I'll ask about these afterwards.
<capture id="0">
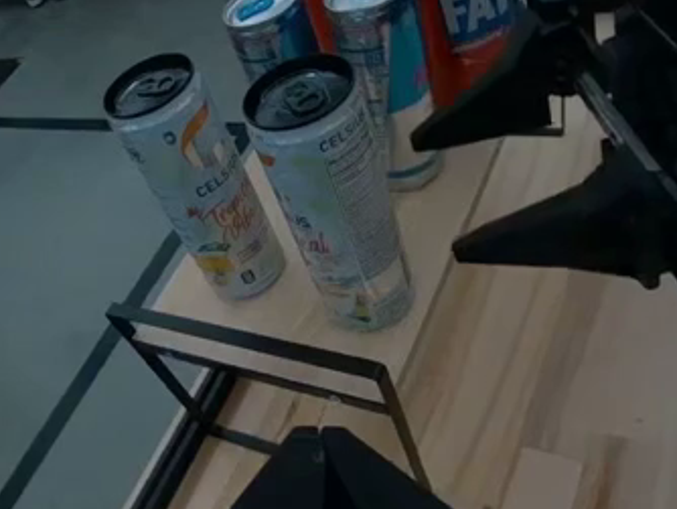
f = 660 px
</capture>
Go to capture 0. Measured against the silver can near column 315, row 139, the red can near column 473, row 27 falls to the right in the image.
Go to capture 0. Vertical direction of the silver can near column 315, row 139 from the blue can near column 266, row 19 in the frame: down
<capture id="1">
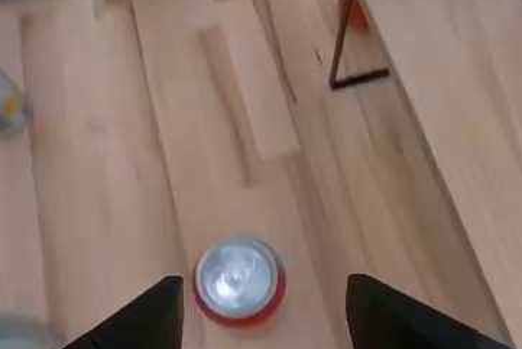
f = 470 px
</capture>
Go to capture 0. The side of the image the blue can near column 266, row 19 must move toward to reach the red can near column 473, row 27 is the right.
